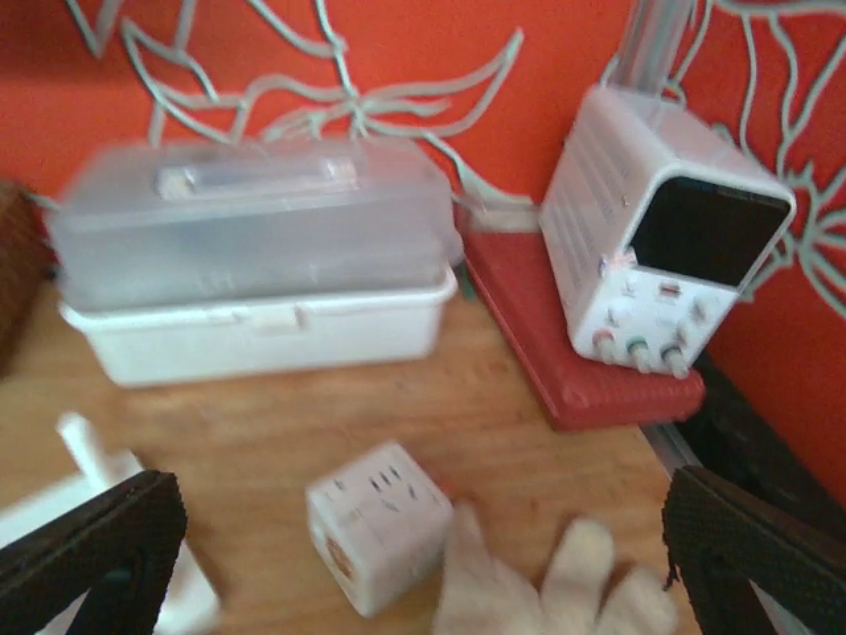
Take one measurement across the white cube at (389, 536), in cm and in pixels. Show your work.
Physical size ≈ 7.3 cm
Edge pixels: (344, 465), (418, 580)
Apparent size = √((418 - 344)² + (580 - 465)²) = 137 px
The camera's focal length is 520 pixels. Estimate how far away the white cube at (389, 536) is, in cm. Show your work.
Distance = focal length · physical size / apparent size = 520 · 7.3 / 137 = 27.7 cm
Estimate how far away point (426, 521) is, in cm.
25.4
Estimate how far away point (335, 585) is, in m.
0.281
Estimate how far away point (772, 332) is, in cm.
37.4
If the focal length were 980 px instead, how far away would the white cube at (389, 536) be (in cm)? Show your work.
Distance = focal length · physical size / apparent size = 980 · 7.3 / 137 = 52.2 cm
